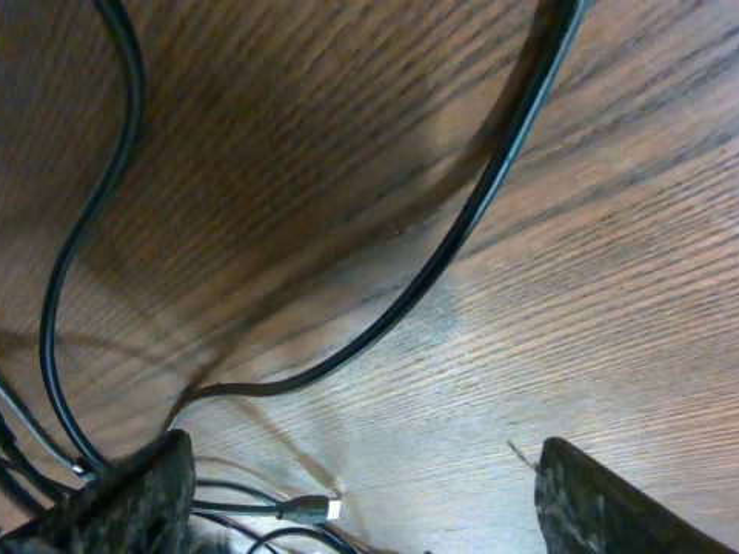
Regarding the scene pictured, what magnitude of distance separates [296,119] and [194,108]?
0.78 inches

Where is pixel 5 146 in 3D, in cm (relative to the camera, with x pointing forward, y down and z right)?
(11.0, -2.9, -8.1)

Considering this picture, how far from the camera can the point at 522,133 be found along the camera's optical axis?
3.08 inches

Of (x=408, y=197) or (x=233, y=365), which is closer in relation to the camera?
(x=408, y=197)

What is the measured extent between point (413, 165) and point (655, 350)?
0.067 metres

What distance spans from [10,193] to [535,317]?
0.419ft

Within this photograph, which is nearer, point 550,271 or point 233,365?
point 550,271

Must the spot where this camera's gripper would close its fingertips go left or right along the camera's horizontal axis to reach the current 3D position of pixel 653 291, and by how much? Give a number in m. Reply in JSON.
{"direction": "right", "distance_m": 0.055}

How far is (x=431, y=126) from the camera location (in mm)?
83

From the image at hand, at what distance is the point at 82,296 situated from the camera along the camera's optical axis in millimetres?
145

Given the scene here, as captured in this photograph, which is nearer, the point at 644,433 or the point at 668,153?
the point at 668,153

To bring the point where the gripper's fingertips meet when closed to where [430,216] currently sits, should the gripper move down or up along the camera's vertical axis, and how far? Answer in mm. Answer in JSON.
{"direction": "up", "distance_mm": 46}

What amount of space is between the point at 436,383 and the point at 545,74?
0.085 meters

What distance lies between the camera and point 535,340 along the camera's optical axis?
0.113 metres

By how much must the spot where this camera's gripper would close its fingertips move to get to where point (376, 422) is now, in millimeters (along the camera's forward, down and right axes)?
(61, 11, 2)

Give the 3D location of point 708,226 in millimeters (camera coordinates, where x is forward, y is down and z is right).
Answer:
(84, -8, 58)

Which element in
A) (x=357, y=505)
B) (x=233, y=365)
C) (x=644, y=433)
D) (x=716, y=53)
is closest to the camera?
(x=716, y=53)

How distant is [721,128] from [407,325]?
7.2cm

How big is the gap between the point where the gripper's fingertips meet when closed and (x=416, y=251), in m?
0.042

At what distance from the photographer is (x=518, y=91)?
2.98 inches

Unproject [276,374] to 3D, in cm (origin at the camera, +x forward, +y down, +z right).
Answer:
(15.0, 2.9, -2.8)

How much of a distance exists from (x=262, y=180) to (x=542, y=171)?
2.08 inches

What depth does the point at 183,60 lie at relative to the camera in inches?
3.36

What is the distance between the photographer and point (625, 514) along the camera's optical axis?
65 mm

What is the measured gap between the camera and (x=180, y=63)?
8.6 centimetres

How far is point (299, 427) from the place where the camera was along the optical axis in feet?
0.558

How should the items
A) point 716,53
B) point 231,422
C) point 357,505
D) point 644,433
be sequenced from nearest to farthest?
point 716,53, point 644,433, point 231,422, point 357,505
